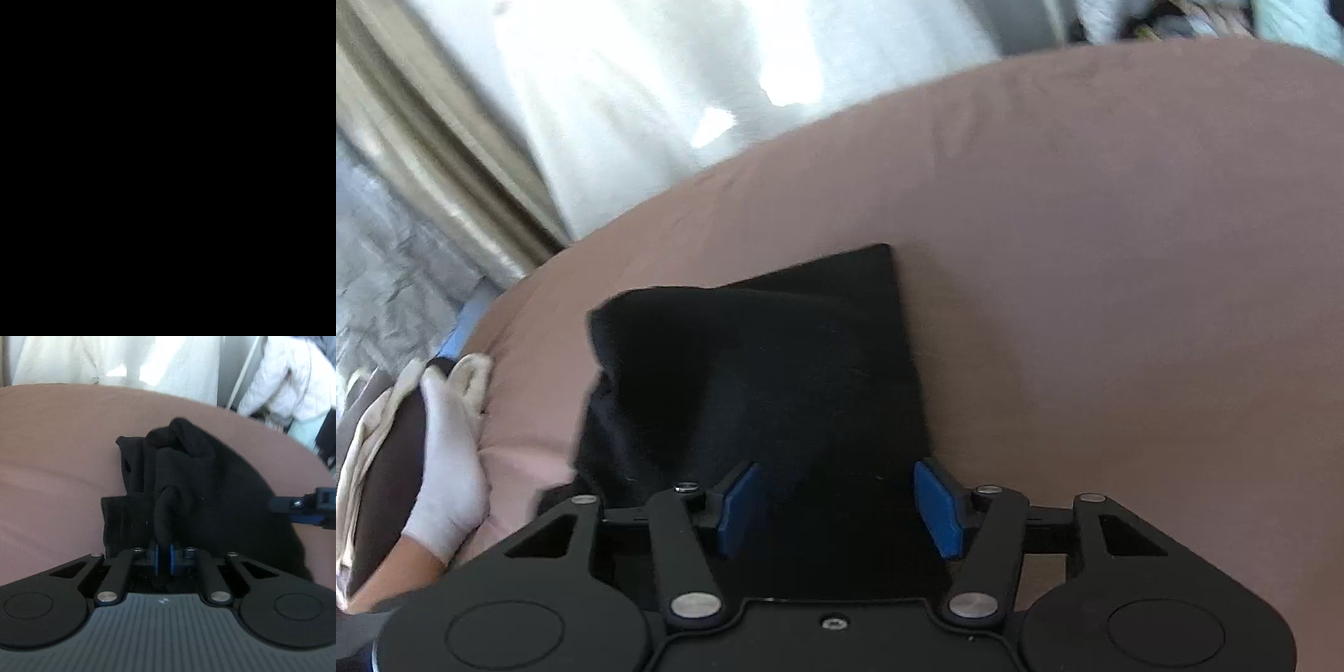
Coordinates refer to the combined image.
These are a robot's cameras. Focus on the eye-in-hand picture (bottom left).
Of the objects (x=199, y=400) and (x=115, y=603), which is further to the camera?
(x=199, y=400)

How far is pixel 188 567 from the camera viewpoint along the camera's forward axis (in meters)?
0.104

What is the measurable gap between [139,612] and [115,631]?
0.012 metres

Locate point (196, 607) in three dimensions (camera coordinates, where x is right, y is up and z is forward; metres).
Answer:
(0.010, -0.036, 0.060)

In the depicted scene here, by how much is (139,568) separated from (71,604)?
0.163ft

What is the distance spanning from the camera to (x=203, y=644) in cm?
4.4

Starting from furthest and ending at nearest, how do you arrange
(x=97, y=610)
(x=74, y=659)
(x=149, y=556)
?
(x=149, y=556), (x=97, y=610), (x=74, y=659)

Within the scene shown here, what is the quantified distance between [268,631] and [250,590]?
0.022 meters

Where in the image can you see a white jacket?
(289, 388)

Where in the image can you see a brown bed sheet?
(43, 452)

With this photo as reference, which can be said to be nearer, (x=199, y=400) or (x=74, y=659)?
(x=74, y=659)

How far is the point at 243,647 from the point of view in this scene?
41mm

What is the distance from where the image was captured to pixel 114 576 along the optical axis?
0.077 meters

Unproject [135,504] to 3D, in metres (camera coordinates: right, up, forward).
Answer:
(-0.028, 0.000, 0.162)

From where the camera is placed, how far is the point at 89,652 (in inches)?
1.50

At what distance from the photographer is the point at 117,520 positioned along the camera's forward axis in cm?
16.0

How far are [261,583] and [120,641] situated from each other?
59mm

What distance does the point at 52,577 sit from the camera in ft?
0.224

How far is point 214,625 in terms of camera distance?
0.167 ft

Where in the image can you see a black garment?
(193, 480)
